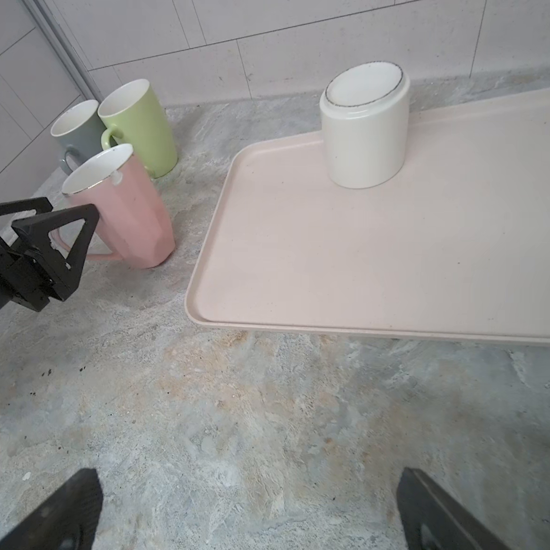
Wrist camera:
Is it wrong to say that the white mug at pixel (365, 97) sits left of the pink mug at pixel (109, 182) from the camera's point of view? yes
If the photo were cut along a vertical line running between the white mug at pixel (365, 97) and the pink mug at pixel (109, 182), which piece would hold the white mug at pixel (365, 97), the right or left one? right
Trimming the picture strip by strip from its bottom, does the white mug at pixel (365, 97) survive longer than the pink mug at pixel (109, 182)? yes
